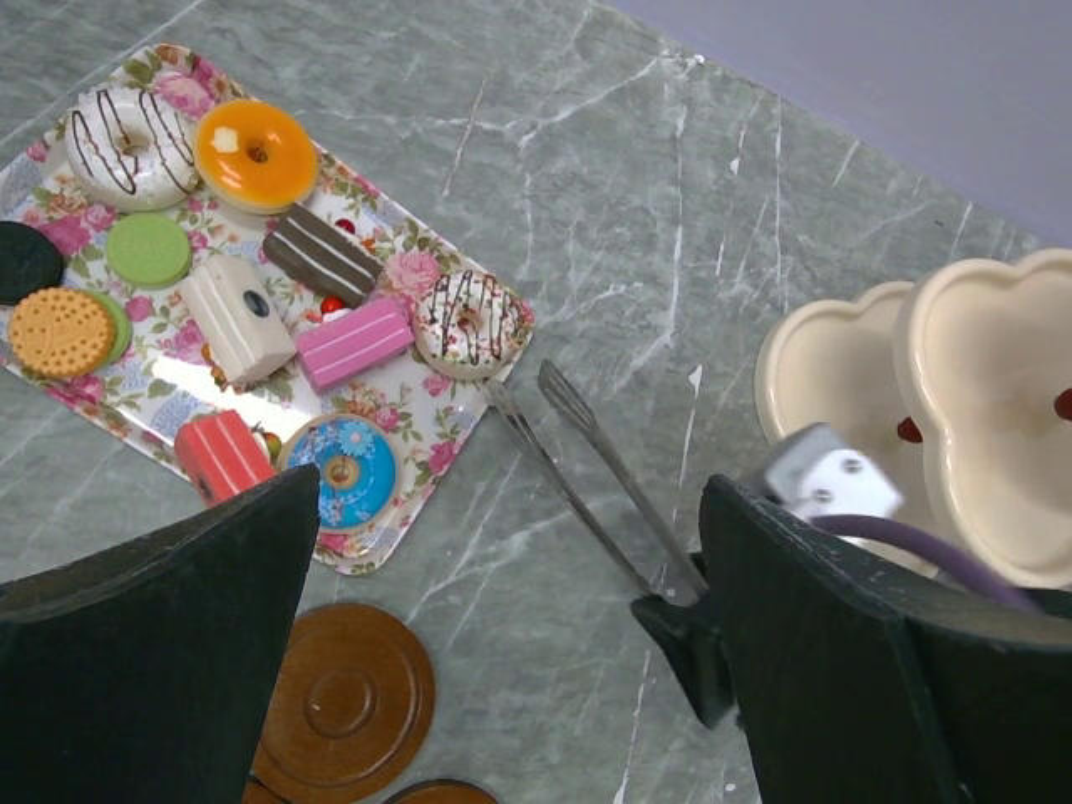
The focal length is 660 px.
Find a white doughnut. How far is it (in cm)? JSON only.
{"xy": [124, 138], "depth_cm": 36.4}
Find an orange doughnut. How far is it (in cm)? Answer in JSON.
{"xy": [255, 154], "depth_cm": 38.7}
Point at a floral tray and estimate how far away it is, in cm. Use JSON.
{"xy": [161, 386], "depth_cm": 37.5}
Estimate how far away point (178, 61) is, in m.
0.405
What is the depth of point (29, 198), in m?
0.368
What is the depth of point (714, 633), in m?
0.284
